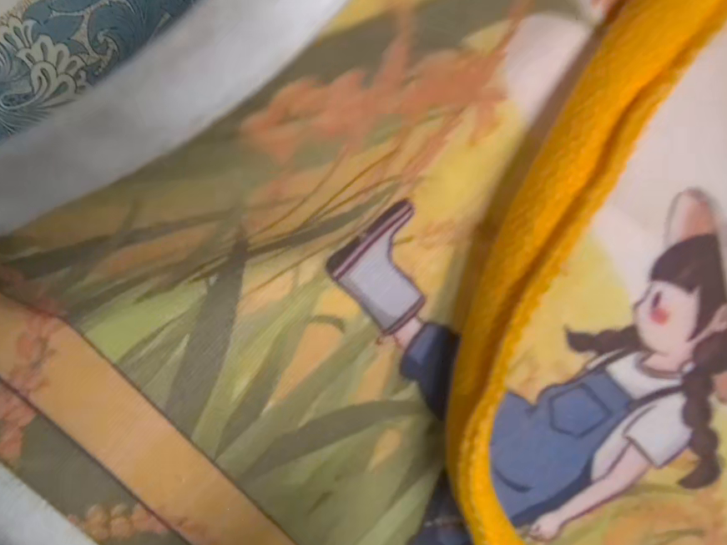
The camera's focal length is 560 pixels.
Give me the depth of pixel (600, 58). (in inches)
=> About 4.5 in.
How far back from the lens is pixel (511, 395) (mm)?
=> Around 131 mm.
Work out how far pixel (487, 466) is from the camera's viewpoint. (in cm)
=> Roughly 12.6 cm from the viewpoint.
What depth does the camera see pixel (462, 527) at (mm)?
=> Approximately 130 mm.
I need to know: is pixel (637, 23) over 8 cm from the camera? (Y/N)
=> Y.
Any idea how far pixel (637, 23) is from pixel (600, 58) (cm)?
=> My estimate is 0.7 cm.
